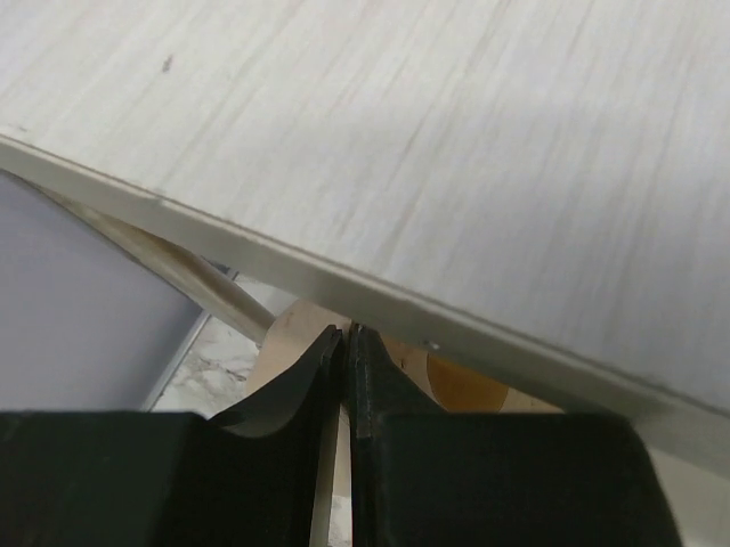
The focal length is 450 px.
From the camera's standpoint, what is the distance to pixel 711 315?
0.063 meters

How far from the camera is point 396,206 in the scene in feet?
0.247

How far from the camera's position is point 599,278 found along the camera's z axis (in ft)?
0.219

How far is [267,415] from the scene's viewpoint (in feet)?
0.248

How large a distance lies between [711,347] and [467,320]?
0.033 metres

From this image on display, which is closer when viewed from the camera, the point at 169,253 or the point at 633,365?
the point at 633,365

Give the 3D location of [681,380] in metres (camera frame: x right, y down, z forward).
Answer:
(0.043, 0.014, 0.060)

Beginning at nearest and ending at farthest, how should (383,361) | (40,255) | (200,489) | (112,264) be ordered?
1. (200,489)
2. (383,361)
3. (40,255)
4. (112,264)

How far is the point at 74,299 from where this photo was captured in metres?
0.344

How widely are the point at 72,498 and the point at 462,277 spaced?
0.054 meters

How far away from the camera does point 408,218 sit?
0.074 meters

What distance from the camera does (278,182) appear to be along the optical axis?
80 millimetres

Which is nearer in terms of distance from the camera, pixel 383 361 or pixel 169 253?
pixel 383 361

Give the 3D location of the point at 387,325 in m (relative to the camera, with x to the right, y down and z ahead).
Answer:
(0.003, 0.009, 0.083)

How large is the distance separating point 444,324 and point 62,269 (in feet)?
1.148

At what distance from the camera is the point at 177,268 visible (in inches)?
8.84

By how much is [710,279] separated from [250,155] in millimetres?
78
